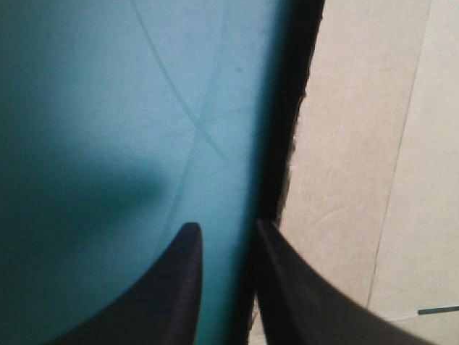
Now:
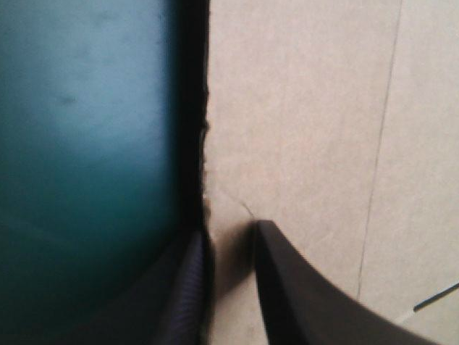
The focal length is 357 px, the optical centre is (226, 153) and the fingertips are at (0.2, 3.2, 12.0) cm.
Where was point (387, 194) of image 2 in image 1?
[401, 197]
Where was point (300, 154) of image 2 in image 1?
[349, 136]
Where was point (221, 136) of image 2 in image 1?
[310, 104]
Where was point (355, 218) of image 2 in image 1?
[377, 203]
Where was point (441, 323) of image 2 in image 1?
[442, 339]
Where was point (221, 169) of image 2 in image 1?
[306, 124]
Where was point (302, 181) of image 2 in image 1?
[348, 155]
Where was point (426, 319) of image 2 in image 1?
[428, 327]
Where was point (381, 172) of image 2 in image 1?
[398, 177]
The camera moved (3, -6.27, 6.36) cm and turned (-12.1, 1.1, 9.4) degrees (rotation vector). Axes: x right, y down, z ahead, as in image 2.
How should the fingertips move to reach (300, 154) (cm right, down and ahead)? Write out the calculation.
In image 1: (349, 136)
Lens distortion: small
Corrected for the turn = (349, 136) rotated by (12.1, -1.1, -9.4) degrees = (335, 39)
Parallax in y = 39 - 154 = -115 px
Pixels from centre = 39 - 153 = -114 px
Depth = (focal length * move down - pixels from centre * move ahead) / parallax = (357 * (-6.27) - (-114) * 6.36) / (-115) = (-2238.39 - (-725.04)) / (-115) = -1513.35 / (-115) = 13.2 cm
Right of the camera = (x - centre x) * depth / focal length = (300 - 226) * 13.2 / 357 = 2.7 cm
Down from the camera = (y - centre y) * depth / focal length = (154 - 153) * 13.2 / 357 = 0.0 cm
Offset = (right, down, depth) - fingertips = (2.7, 0.0, 13.2) - (0.2, 3.2, 12.0) = (2.5, -3.2, 1.2) cm
Between the fingers? no
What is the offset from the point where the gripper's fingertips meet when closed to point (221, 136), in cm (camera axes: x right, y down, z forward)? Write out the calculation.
In image 1: (310, 104)
Lens distortion: small
Corrected for the turn = (310, 104) rotated by (12.1, -1.1, -9.4) degrees = (291, 11)
Parallax in y = 11 - 136 = -125 px
Pixels from centre = 11 - 153 = -142 px
Depth = (focal length * move down - pixels from centre * move ahead) / parallax = (357 * (-6.27) - (-142) * 6.36) / (-125) = (-2238.39 - (-903.12)) / (-125) = -1335.27 / (-125) = 10.7 cm
Right of the camera = (x - centre x) * depth / focal length = (221 - 226) * 10.7 / 357 = -0.1 cm
Down from the camera = (y - centre y) * depth / focal length = (136 - 153) * 10.7 / 357 = -0.5 cm
Offset = (right, down, depth) - fingertips = (-0.1, -0.5, 10.7) - (0.2, 3.2, 12.0) = (-0.3, -3.7, -1.3) cm
Between the fingers? no
